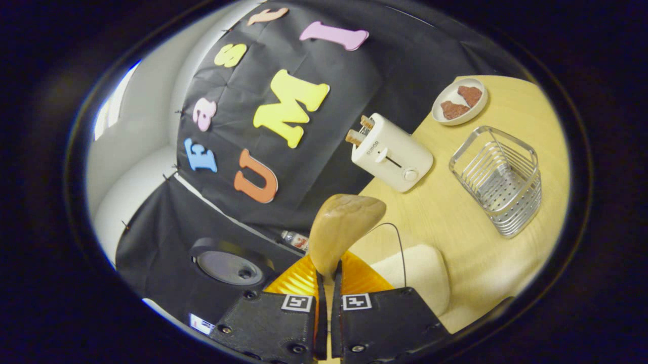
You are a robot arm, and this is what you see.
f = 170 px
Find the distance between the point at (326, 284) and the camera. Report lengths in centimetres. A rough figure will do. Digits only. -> 10
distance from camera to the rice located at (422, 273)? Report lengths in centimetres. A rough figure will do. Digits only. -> 17
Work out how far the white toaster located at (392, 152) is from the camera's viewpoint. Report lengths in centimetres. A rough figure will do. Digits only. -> 30
